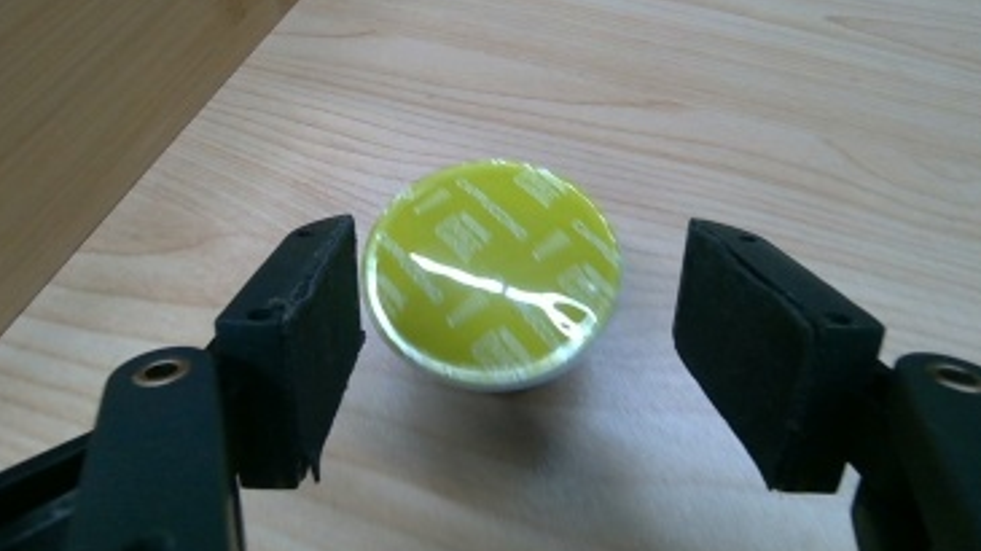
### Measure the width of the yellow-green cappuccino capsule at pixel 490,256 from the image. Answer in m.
Something like 0.050 m.

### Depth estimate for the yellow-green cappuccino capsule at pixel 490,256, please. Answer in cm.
11.8 cm or so.

